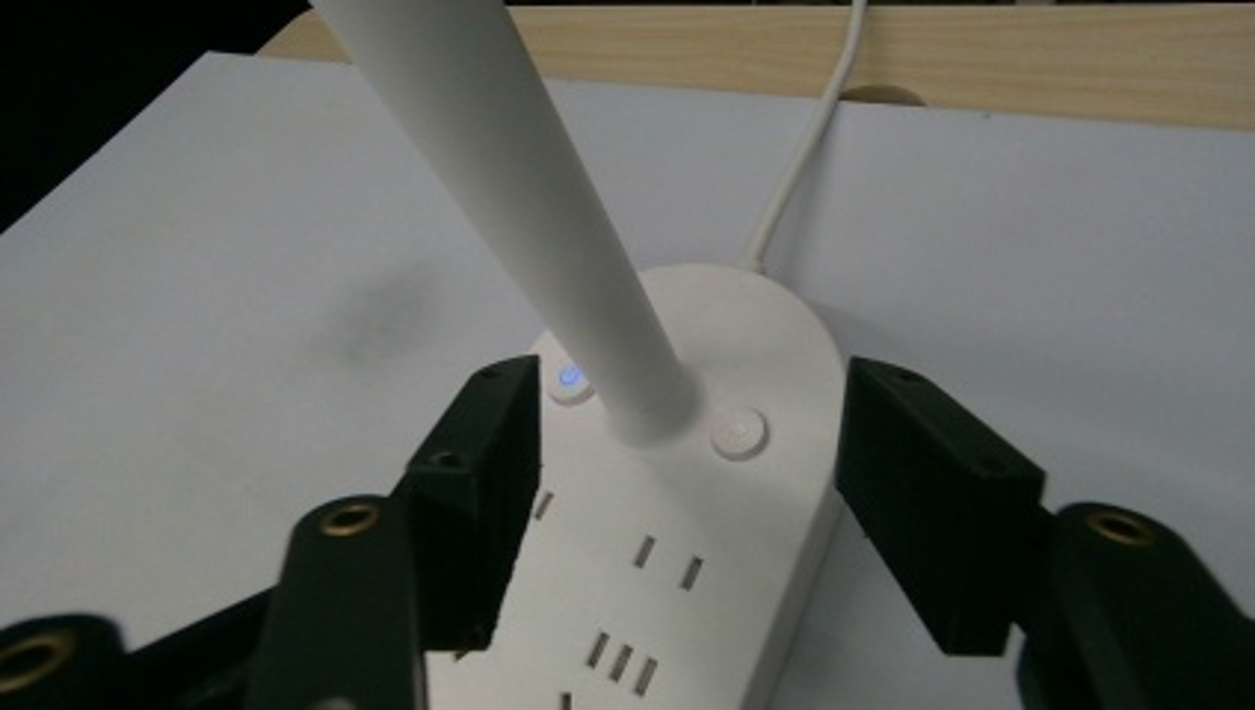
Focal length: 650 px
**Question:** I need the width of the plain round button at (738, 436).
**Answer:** 1.4 cm

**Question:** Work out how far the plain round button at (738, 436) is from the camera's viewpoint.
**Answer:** 15.9 cm

